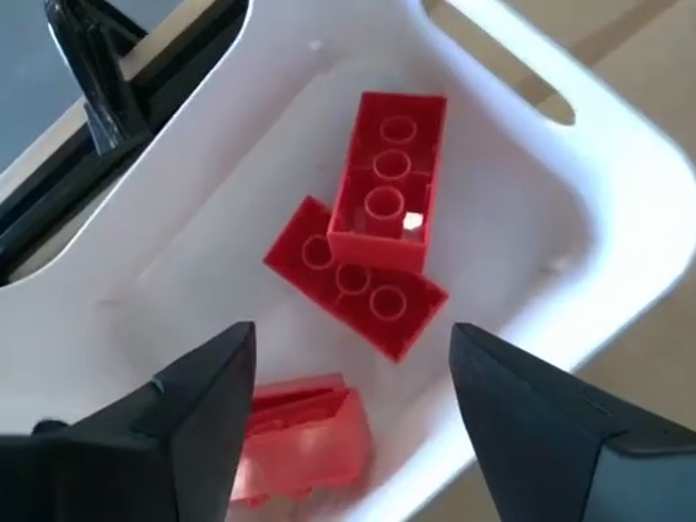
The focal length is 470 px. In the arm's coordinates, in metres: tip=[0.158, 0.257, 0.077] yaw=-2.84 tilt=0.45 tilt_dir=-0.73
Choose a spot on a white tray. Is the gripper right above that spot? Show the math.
White tray: pixel (635, 160)
Spot straight below the gripper: (388, 323)
Error right in the image: about 0.064 m
Error up in the image: about 0.044 m
Image right, in the arm's axes = (cos(yaw), sin(yaw)) = (cos(-2.84), sin(-2.84)) = (-0.955, -0.297)
Image up, in the arm's axes = (-sin(yaw), cos(yaw)) = (0.297, -0.955)
Move = error right * image right + error up * image up = 0.064 * (-0.955, -0.297) + 0.044 * (0.297, -0.955) = (-0.048, -0.061) m
Target = tip + move = (0.158, 0.257) + (-0.048, -0.061) = (0.110, 0.196) m
Length of the move = sqrt((-0.048)^2 + (-0.061)^2) = 0.078 m
Lined up (within 0.02 m)? 0.078 >= 0.02, so no
